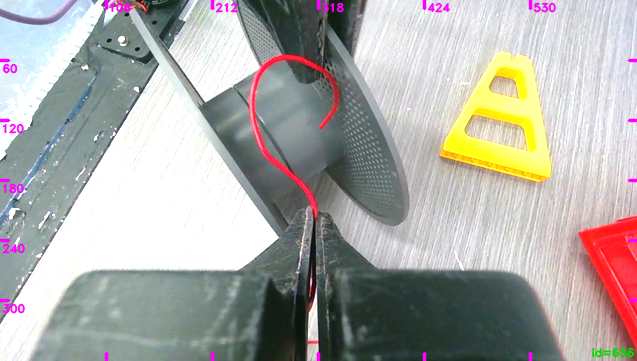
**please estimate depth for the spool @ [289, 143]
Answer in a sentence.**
The range from the camera to the spool @ [289, 143] is 0.182 m.

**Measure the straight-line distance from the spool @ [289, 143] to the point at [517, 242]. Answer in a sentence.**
The segment joining the spool @ [289, 143] and the point at [517, 242] has a length of 0.232 m.

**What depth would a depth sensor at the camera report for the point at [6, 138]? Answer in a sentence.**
Measured from the camera, the point at [6, 138] is 0.355 m away.

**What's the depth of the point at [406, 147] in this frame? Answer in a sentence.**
The camera's distance to the point at [406, 147] comes out to 0.322 m.

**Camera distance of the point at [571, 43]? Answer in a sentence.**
The depth of the point at [571, 43] is 0.345 m.

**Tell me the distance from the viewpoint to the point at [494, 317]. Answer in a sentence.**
From the look of it, the point at [494, 317] is 0.031 m from the camera.

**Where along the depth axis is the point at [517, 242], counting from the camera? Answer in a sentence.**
From where the picture was taken, the point at [517, 242] is about 0.287 m away.

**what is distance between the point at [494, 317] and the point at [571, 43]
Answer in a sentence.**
Between the point at [494, 317] and the point at [571, 43], the distance is 0.434 m.

